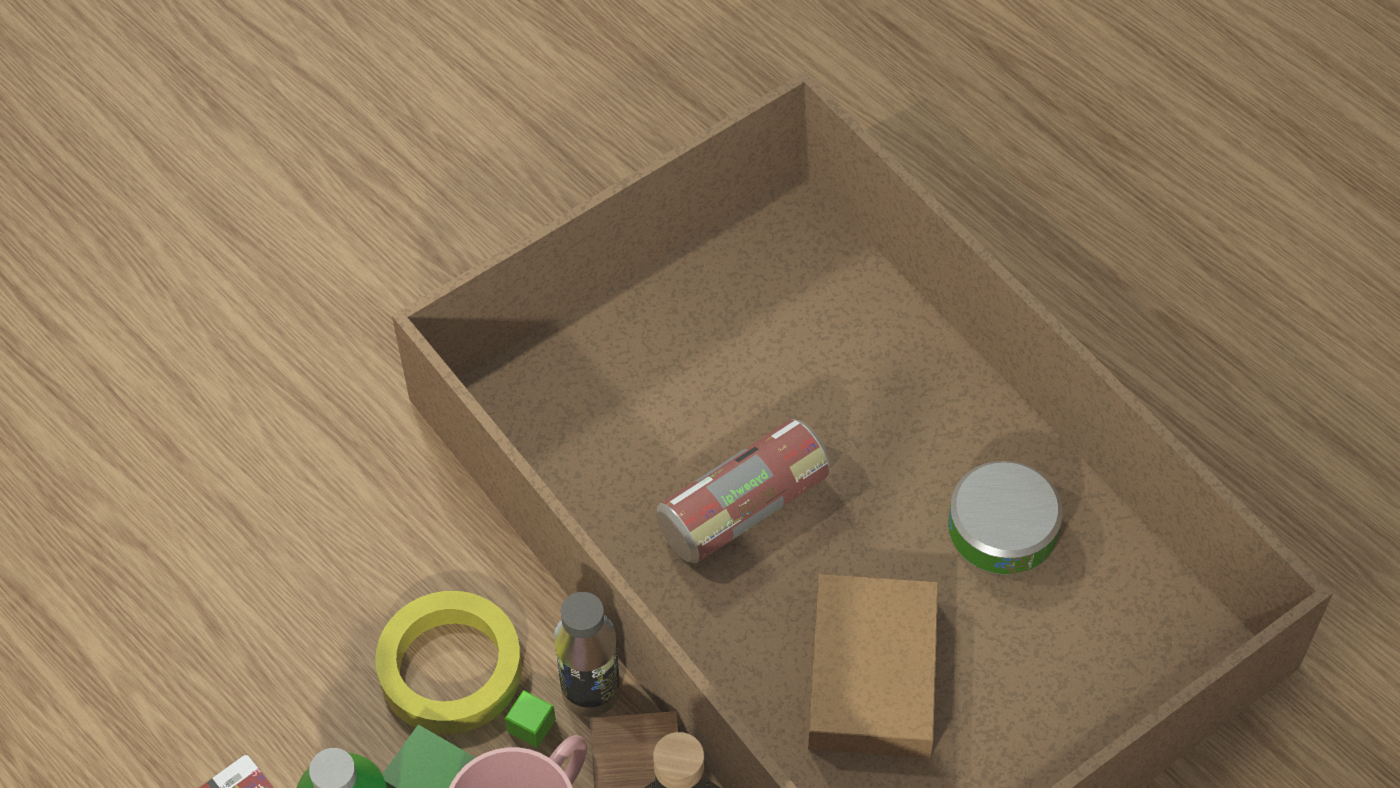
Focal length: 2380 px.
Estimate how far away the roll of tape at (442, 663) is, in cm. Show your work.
Physical span: about 10.5 cm
Edges: (378, 676), (519, 648)
Span in pixels = sqrt((519 - 378)^2 + (676 - 648)^2) = 144 px
Depth = focal length * physical span / span in pixels = 2380 * 10.5 / 144 = 173.5 cm
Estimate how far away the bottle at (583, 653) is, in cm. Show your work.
Physical span: about 4.2 cm
Edges: (557, 657), (616, 650)
Span in pixels = sqrt((616 - 557)^2 + (657 - 650)^2) = 59 px
Depth = focal length * physical span / span in pixels = 2380 * 4.2 / 59 = 169.4 cm
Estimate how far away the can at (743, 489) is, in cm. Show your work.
Physical span: about 14.0 cm
Edges: (667, 540), (819, 440)
Span in pixels = sqrt((819 - 667)^2 + (540 - 440)^2) = 182 px
Depth = focal length * physical span / span in pixels = 2380 * 14.0 / 182 = 183.1 cm
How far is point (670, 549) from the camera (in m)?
1.834
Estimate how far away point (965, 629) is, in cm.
179.4
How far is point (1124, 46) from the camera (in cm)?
210.5
